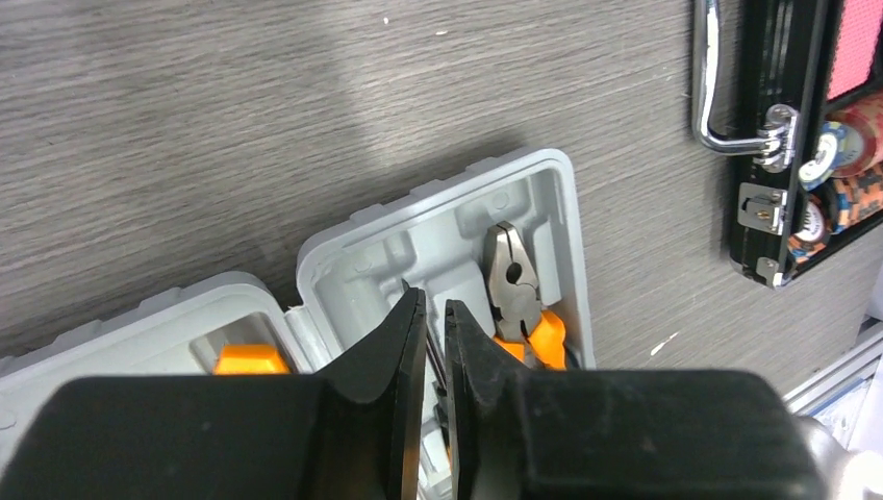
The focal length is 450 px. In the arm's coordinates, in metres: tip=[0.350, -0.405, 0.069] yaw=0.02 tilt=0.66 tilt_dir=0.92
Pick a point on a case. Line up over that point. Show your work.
Case: pixel (412, 240)
Going straight down, the gripper lands at: (389, 262)
Gap right in the picture ~ 0.010 m
Gap up in the picture ~ 0.008 m
Picture right, in the arm's axes = (cos(yaw), sin(yaw)) = (cos(0.02), sin(0.02)) = (1.000, 0.020)
Picture up, in the arm's axes = (-sin(yaw), cos(yaw)) = (-0.020, 1.000)
Move = gap right * picture right + gap up * picture up = 0.010 * (1.000, 0.020) + 0.008 * (-0.020, 1.000) = (0.010, 0.008) m
New position = tip + move = (0.350, -0.405) + (0.010, 0.008) = (0.360, -0.397) m
Distance to move = sqrt(0.010**2 + 0.008**2) = 0.013 m
Already lined up (within 0.02 m)? 0.013 < 0.02, so yes
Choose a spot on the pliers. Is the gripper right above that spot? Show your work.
Pliers: pixel (531, 332)
Going straight down, the gripper lands at: (389, 262)
Gap right in the picture ~ 0.067 m
Gap up in the picture ~ -0.045 m
Picture right, in the arm's axes = (cos(yaw), sin(yaw)) = (cos(0.02), sin(0.02)) = (1.000, 0.020)
Picture up, in the arm's axes = (-sin(yaw), cos(yaw)) = (-0.020, 1.000)
Move = gap right * picture right + gap up * picture up = 0.067 * (1.000, 0.020) + (-0.045) * (-0.020, 1.000) = (0.068, -0.044) m
New position = tip + move = (0.350, -0.405) + (0.068, -0.044) = (0.418, -0.449) m
Distance to move = sqrt(0.068**2 + (-0.044)**2) = 0.081 m
Lined up (within 0.02 m)? 0.081 >= 0.02, so no
